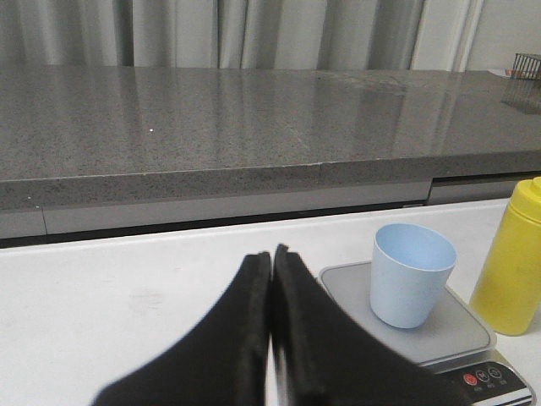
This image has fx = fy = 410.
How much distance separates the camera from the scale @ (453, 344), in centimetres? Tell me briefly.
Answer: The depth of the scale @ (453, 344) is 39.2 cm.
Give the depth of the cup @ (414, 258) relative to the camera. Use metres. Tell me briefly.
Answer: Seen from the camera, the cup @ (414, 258) lies at a depth of 0.412 m.
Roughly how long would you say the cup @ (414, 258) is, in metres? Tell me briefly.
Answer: The estimated length of the cup @ (414, 258) is 0.097 m.
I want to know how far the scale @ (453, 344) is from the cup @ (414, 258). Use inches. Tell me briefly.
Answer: The scale @ (453, 344) and the cup @ (414, 258) sit about 3.3 in from each other.
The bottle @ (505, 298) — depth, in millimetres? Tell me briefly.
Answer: Relative to the camera, the bottle @ (505, 298) sits at a depth of 452 mm.
